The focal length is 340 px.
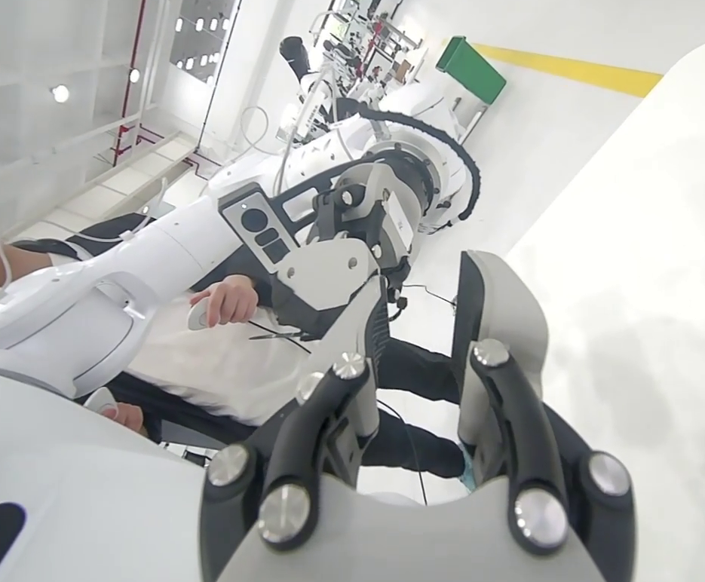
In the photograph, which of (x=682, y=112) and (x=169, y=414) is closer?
(x=682, y=112)

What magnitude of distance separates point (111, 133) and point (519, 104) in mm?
8067

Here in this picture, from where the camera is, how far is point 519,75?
86.39 inches

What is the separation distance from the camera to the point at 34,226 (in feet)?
22.69

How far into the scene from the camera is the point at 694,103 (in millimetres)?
364

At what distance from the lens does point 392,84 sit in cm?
252.6

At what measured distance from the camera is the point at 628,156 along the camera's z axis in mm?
431

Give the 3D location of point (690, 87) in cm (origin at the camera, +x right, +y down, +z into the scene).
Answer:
(47.1, -28.6, 37.6)

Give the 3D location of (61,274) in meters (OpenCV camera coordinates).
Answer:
(-0.304, -0.020, 0.433)

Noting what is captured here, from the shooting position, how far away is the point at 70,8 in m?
5.75

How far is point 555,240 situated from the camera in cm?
51.0

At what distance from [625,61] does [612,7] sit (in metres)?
0.52

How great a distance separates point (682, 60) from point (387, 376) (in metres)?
1.00

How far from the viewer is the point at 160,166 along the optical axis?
7637 mm

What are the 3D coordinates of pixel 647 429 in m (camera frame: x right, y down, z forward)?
(0.311, 0.147, 0.307)

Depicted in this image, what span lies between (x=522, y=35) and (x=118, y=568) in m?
3.38

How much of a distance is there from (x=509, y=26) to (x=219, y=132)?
21.599ft

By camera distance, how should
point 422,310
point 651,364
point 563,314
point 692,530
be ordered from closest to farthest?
point 692,530, point 651,364, point 563,314, point 422,310

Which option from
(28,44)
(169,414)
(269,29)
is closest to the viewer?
(169,414)

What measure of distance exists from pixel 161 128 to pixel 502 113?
25.286 ft

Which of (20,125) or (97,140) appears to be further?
(97,140)

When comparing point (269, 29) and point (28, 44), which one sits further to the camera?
point (269, 29)

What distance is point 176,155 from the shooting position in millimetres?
7745
